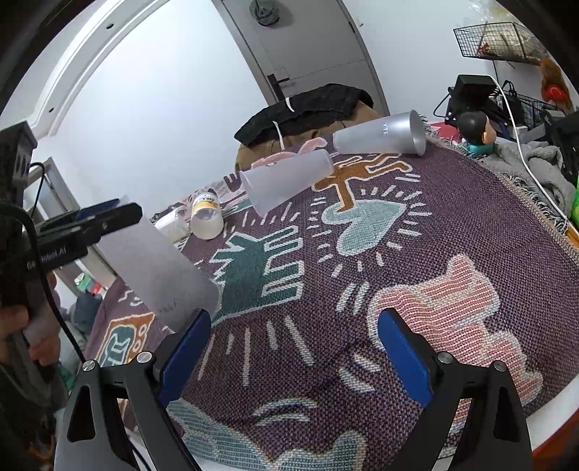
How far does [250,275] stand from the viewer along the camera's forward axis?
10.72 inches

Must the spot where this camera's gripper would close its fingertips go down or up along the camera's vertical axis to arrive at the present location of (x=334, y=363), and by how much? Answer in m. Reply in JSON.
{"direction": "down", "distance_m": 0.050}

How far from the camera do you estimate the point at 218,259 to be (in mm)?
335

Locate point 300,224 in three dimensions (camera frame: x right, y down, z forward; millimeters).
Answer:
(10, -34, 313)

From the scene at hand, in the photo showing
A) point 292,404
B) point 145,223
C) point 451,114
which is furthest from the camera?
point 451,114

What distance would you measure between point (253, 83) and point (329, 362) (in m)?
1.819

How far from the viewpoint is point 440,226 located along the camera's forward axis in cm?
19.8

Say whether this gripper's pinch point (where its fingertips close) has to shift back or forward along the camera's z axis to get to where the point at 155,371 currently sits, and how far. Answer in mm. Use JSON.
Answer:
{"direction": "back", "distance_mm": 66}

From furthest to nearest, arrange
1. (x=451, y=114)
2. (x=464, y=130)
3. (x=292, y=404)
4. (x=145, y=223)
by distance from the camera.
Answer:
(x=451, y=114)
(x=464, y=130)
(x=145, y=223)
(x=292, y=404)

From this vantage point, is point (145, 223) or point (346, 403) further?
point (145, 223)

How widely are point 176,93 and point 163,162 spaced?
0.661 metres

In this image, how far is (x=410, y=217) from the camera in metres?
0.230

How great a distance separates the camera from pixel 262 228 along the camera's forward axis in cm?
34.9

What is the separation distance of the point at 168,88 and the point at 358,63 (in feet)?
5.035

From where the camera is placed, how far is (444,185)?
0.792 feet

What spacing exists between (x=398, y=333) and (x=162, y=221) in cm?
51.4

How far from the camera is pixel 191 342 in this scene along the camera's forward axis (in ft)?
0.294

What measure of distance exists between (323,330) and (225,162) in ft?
6.139

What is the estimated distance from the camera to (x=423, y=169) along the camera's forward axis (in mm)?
292

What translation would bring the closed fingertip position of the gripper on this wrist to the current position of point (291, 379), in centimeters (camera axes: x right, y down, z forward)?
(-0.2, 6.5, 2.4)

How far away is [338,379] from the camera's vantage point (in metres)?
0.140

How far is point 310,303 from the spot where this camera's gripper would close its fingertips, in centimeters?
7.6

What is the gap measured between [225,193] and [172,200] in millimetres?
1752

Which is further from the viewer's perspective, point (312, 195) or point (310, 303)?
point (312, 195)

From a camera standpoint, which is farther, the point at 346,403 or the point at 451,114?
the point at 451,114

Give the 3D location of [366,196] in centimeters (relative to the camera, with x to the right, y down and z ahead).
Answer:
(10.3, -7.3, 29.7)

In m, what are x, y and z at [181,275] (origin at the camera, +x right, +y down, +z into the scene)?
(-0.115, 0.027, 0.207)
